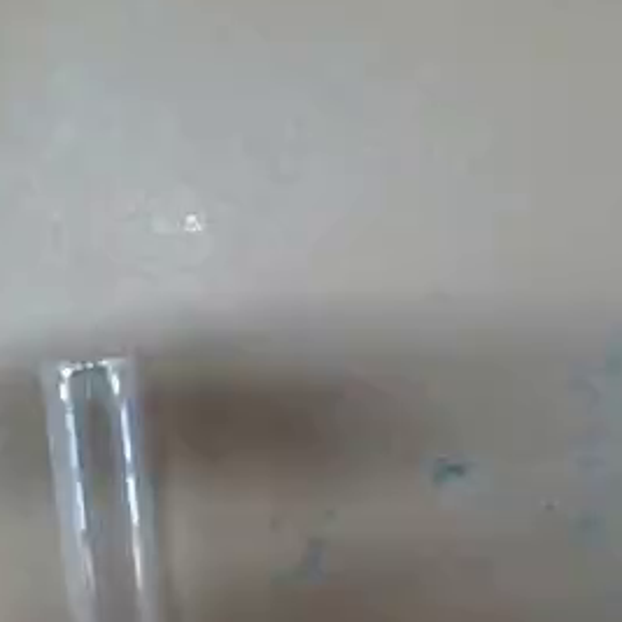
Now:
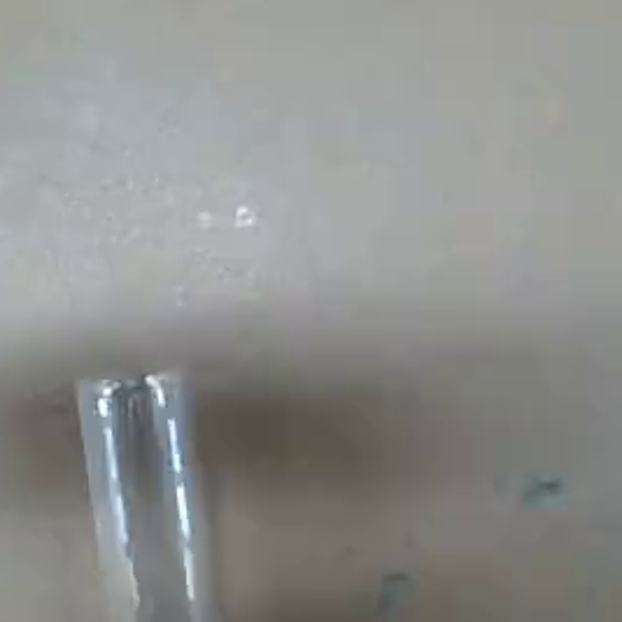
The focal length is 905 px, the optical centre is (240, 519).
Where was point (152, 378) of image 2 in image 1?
[107, 363]
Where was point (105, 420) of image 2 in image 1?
[66, 405]
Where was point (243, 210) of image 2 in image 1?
[195, 216]
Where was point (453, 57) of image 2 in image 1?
[380, 93]
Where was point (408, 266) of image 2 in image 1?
[338, 275]
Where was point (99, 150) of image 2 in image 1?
[67, 164]
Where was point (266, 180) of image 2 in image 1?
[215, 196]
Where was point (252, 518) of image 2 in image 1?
[197, 492]
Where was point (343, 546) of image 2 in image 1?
[276, 519]
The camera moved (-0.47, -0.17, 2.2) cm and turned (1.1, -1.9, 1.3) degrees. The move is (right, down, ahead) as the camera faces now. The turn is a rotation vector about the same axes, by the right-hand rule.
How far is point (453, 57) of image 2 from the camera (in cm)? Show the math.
Same point in image 1: (380, 93)
Lens distortion: small
Without the rotation = (380, 93) rotated by (-1.1, 1.9, -1.3) degrees = (400, 108)
Disparity in x = 400 − 453 = -53 px
Pixels from centre = 400 − 240 = 160 px
Depth = (focal length × move right − pixels from centre × move ahead) / disparity = (905 × (-0.47) − 160 × 2.2) / (-53) = (-425.35 − 352) / (-53) = -777.35 / (-53) = 14.7 cm
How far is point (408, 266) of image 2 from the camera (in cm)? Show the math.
Same point in image 1: (338, 275)
Lens distortion: small
Without the rotation = (338, 275) rotated by (-1.1, 1.9, -1.3) degrees = (363, 290)
Disparity in x = 363 − 408 = -45 px
Pixels from centre = 363 − 240 = 123 px
Depth = (focal length × move right − pixels from centre × move ahead) / disparity = (905 × (-0.47) − 123 × 2.2) / (-45) = (-425.35 − 270.6) / (-45) = -695.95 / (-45) = 15.5 cm
